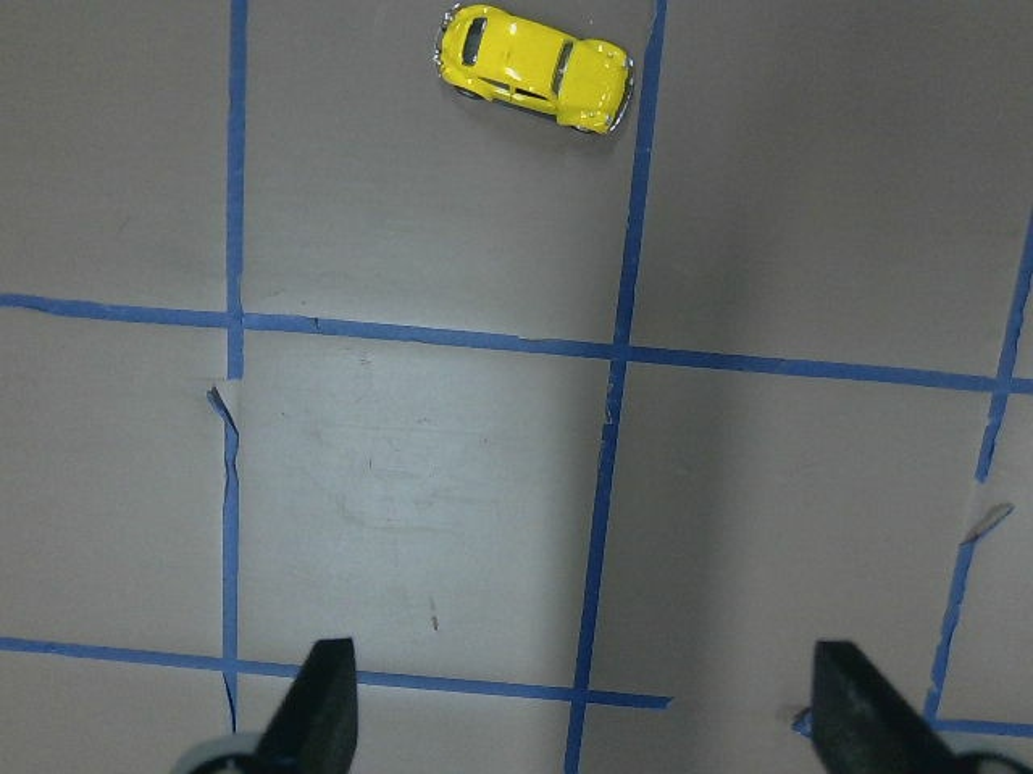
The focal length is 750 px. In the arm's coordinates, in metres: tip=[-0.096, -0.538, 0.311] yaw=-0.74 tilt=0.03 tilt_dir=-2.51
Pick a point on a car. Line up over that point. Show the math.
Car: at (504, 57)
Where the gripper would land: (547, 407)
Error right in the picture ≈ -0.020 m
Error up in the picture ≈ 0.201 m
Picture right, in the arm's axes = (cos(yaw), sin(yaw)) = (cos(-0.74), sin(-0.74)) = (0.738, -0.674)
Picture up, in the arm's axes = (-sin(yaw), cos(yaw)) = (0.674, 0.738)
Move = error right * picture right + error up * picture up = -0.020 * (0.738, -0.674) + 0.201 * (0.674, 0.738) = (0.121, 0.162) m
Goal = tip + move = (-0.096, -0.538) + (0.121, 0.162) = (0.025, -0.376) m
Distance to move = sqrt(0.121^2 + 0.162^2) = 0.202 m
Already lined up (within 0.02 m)? 0.202 >= 0.02, so no
